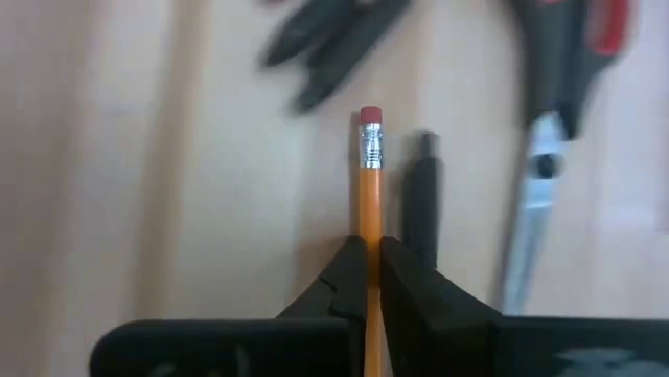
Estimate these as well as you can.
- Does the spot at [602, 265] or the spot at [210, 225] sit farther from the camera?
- the spot at [602, 265]
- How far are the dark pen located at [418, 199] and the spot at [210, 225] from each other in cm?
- 6.1cm
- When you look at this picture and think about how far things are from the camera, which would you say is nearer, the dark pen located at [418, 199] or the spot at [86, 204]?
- the spot at [86, 204]
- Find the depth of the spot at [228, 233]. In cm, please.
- 9.4cm
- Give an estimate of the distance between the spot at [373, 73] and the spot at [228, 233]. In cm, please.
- 6.7cm
